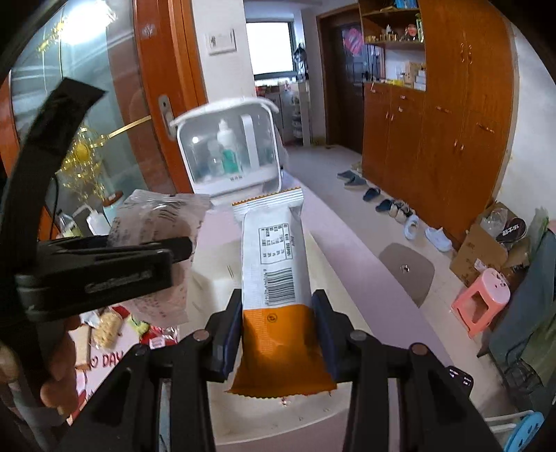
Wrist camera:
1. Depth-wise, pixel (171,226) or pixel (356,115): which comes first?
pixel (171,226)
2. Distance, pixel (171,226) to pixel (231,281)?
287 mm
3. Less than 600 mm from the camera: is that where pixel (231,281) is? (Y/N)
Y
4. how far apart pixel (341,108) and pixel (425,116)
1816 mm
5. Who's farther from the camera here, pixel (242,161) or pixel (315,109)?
pixel (315,109)
